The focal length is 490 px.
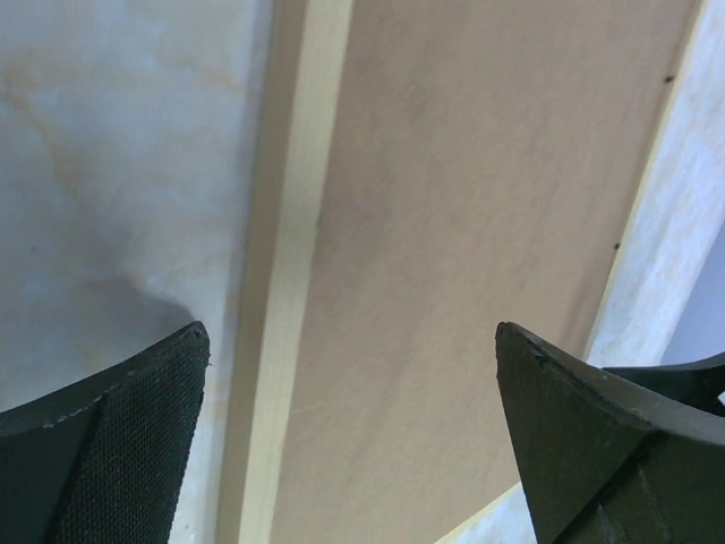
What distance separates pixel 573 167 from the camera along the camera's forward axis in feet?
0.981

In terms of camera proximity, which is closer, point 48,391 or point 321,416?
point 48,391

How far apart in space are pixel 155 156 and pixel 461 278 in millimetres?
160

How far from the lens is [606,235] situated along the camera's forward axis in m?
0.384

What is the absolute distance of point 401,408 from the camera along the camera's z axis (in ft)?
0.789

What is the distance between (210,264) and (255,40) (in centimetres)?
6.5

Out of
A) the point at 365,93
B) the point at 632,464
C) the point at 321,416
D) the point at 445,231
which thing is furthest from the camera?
the point at 445,231

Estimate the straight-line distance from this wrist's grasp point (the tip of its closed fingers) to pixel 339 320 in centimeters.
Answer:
3.9

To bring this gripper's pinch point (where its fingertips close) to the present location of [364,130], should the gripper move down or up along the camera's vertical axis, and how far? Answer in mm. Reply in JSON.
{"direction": "up", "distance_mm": 67}

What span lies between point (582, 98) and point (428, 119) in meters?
0.140

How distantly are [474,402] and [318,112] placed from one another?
0.216m

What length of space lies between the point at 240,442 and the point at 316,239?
7.6 centimetres

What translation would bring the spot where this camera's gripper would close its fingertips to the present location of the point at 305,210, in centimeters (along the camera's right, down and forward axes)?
(-1.5, -3.9, 0.8)

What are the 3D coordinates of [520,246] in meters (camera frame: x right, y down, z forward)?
(0.090, -0.014, 0.280)

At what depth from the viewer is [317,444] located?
0.201 metres

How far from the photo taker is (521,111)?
0.235 metres

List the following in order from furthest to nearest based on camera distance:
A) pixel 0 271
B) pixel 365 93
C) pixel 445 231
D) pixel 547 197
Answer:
pixel 547 197 → pixel 445 231 → pixel 365 93 → pixel 0 271

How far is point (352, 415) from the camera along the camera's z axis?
0.213 metres

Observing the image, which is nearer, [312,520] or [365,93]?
[365,93]

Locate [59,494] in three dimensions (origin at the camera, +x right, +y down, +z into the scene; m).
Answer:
(-0.045, 0.033, 0.071)

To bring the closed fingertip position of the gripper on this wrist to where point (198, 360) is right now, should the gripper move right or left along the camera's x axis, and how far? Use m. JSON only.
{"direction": "left", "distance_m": 0.043}

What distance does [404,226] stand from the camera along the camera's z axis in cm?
19.8

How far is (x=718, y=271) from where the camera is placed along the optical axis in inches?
30.92

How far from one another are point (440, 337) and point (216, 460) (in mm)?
122

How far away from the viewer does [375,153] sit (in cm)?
17.3

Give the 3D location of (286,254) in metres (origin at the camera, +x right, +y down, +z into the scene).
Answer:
(-0.025, -0.006, 0.157)

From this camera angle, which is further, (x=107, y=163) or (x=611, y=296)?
(x=611, y=296)
